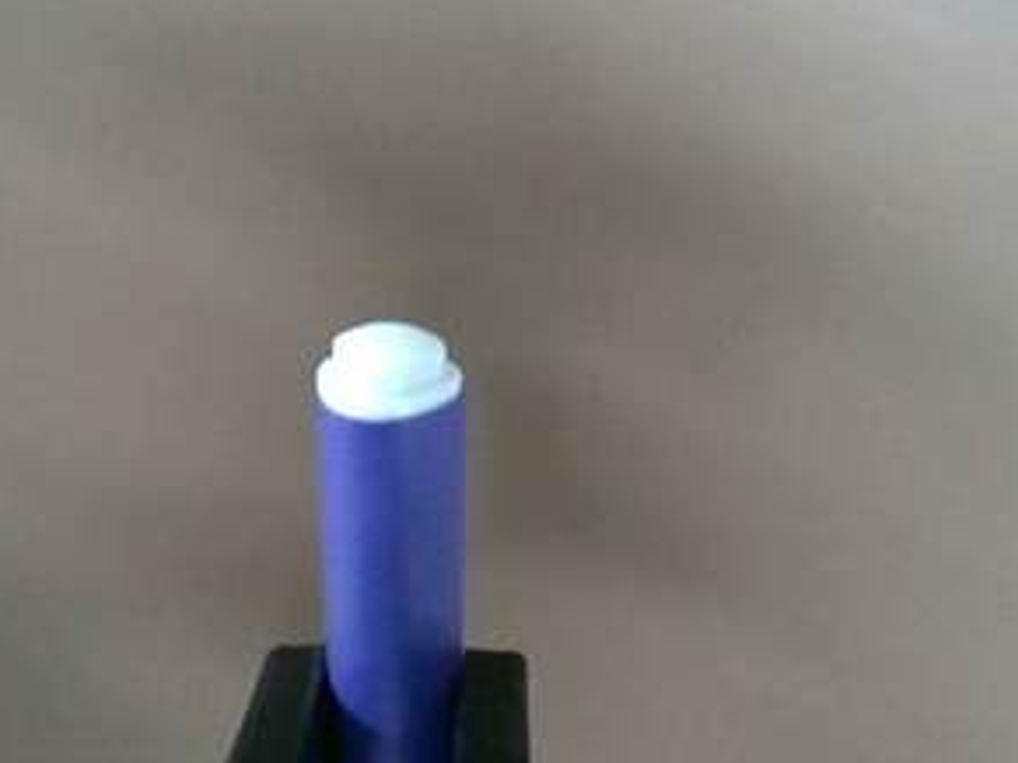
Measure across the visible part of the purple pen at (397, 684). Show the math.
Physical size: about 1.4 cm
Edges: (334, 684), (456, 684)
Apparent size = 456 - 334 = 122 px
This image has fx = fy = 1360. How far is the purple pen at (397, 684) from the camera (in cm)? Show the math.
Depth = focal length * physical size / apparent size = 1360 * 1.4 / 122 = 15.6 cm
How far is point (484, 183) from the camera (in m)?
0.218
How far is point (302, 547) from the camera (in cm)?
23.8
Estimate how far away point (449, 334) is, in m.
0.225
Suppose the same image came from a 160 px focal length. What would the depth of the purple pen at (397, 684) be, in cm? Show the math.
Depth = focal length * physical size / apparent size = 160 * 1.4 / 122 = 1.8 cm
